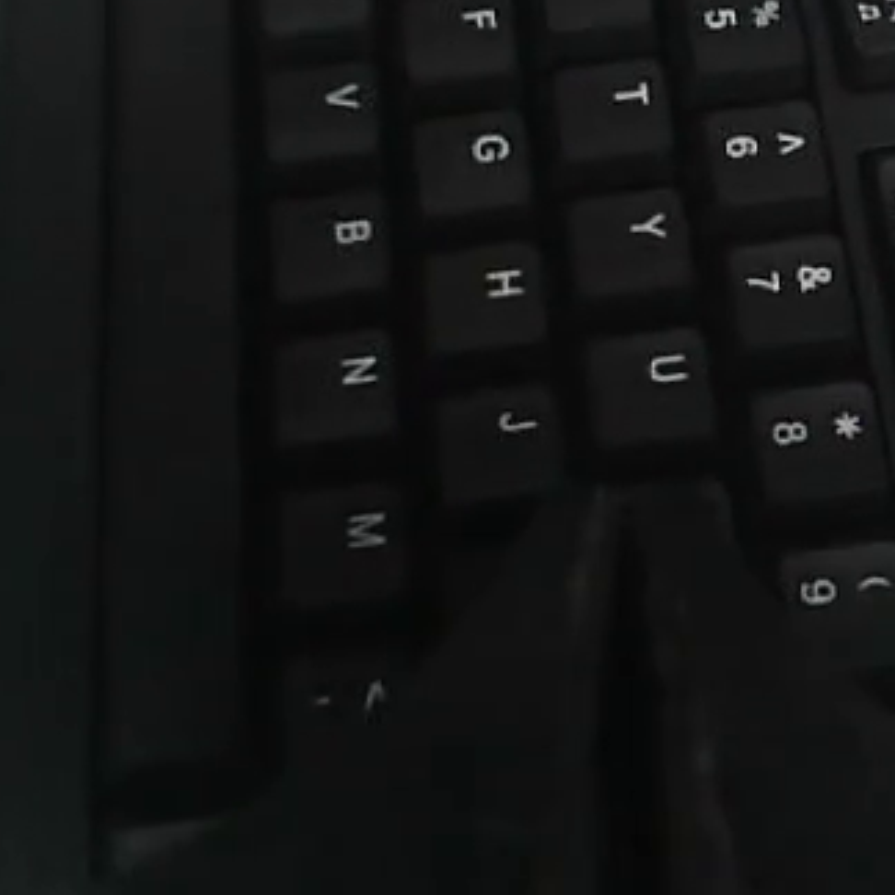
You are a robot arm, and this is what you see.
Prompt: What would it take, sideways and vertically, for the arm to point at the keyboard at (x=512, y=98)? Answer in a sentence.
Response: That's 0.5 inches to the left and 1.3 inches up.

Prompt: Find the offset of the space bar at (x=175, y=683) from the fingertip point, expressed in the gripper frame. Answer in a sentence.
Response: Shift 2.0 inches to the left, 1.0 inches down and 1.2 inches forward.

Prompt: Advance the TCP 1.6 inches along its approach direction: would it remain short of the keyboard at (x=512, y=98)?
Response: Yes.

